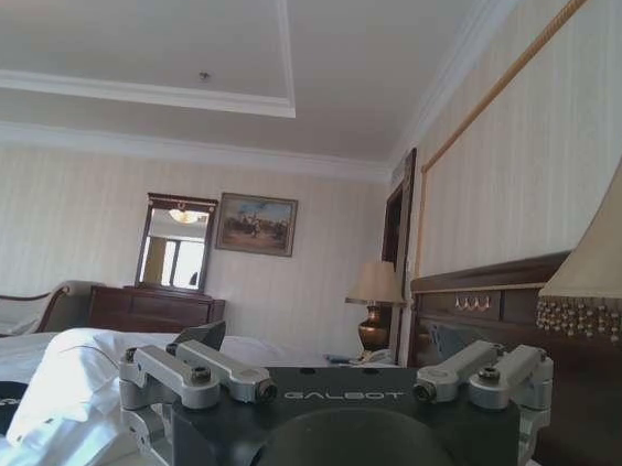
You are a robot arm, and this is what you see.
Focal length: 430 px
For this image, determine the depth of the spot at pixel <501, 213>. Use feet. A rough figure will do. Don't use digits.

five feet

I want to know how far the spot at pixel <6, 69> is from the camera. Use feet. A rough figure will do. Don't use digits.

twelve feet

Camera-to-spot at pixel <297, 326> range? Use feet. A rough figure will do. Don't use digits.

fourteen feet

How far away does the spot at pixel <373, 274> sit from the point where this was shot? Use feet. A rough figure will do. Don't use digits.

ten feet

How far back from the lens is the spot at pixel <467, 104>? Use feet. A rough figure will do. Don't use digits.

seven feet

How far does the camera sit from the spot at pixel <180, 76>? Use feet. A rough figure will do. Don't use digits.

eleven feet

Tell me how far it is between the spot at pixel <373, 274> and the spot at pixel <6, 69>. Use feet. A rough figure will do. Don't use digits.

eleven feet

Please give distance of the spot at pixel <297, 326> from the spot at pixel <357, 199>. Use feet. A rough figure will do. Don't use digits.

five feet

